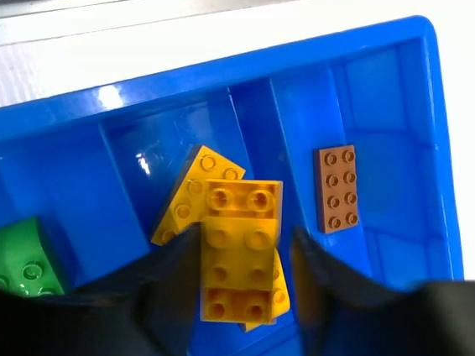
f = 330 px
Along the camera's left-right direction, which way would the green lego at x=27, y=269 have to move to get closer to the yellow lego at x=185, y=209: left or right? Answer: right
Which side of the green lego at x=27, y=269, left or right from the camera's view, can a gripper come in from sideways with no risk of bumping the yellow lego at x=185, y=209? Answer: left
